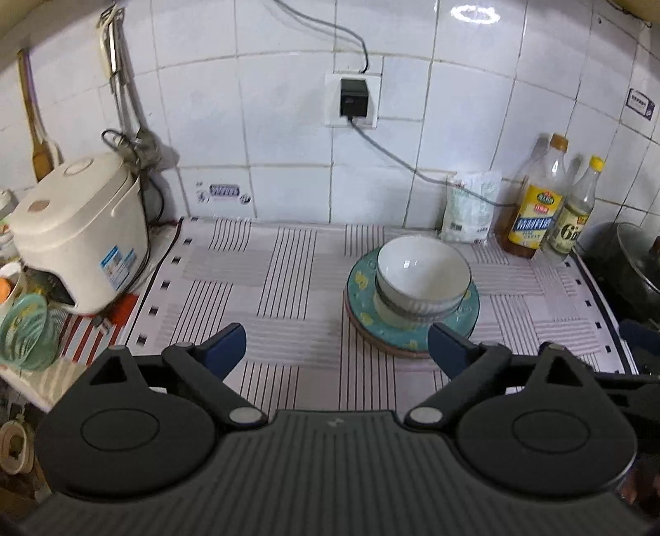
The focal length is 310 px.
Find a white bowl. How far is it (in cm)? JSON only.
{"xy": [423, 274], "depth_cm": 39.5}
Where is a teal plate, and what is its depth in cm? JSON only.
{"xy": [411, 341], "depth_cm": 39.9}
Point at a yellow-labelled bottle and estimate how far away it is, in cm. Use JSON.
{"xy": [562, 237], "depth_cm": 51.4}
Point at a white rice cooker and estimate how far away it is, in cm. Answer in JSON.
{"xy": [78, 227], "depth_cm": 31.7}
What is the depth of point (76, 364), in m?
0.360
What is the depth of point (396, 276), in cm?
39.1
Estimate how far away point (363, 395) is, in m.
0.379
